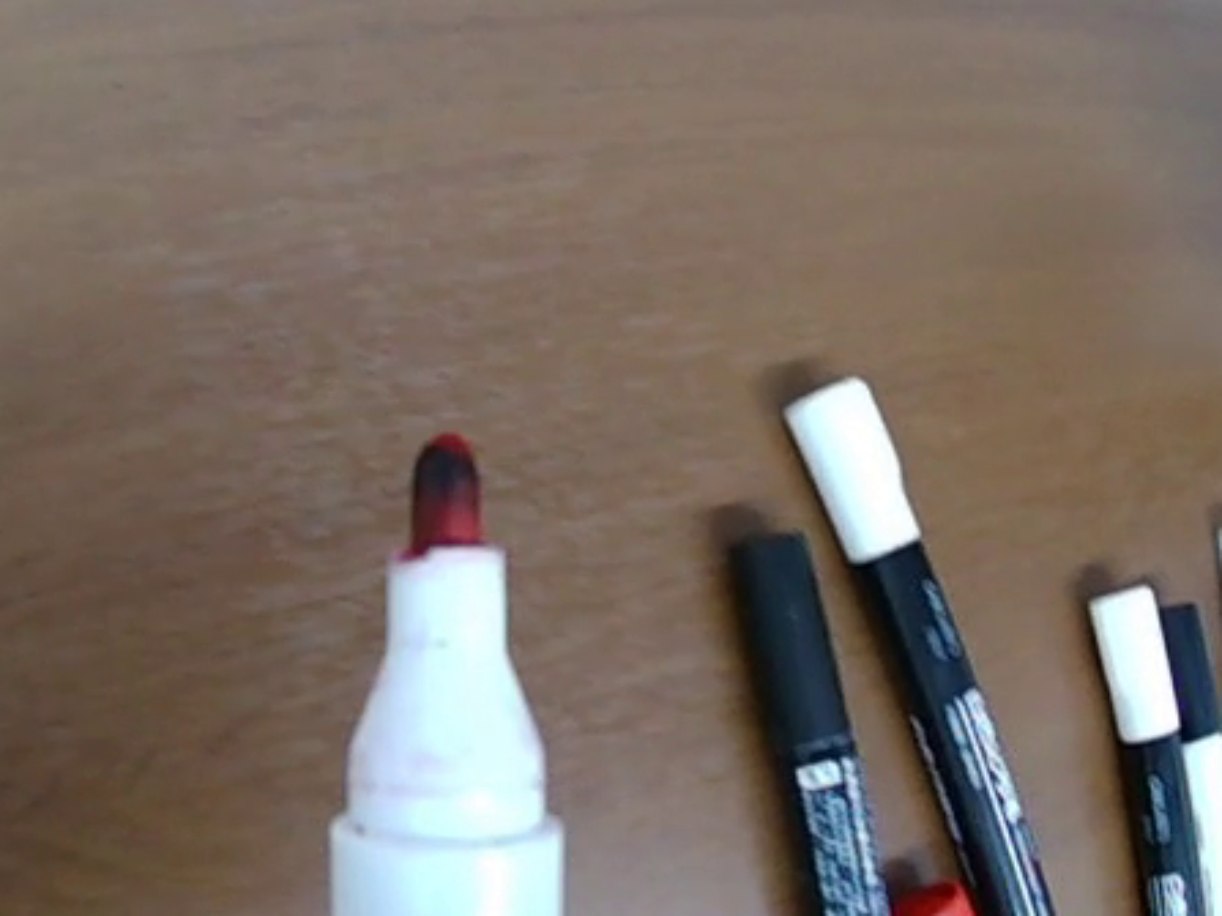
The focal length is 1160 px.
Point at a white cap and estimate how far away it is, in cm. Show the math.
Pixel: (840, 430)
Endpoints: (822, 390), (889, 552)
Span in pixels = √((889 − 822)² + (552 − 390)²) = 175 px
Actual span ≈ 3.2 cm
Depth = focal length × actual span ÷ span in pixels = 1160 × 3.2 ÷ 175 = 21.2 cm
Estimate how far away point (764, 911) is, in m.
0.20
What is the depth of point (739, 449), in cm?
21.3
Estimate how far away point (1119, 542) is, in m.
0.23
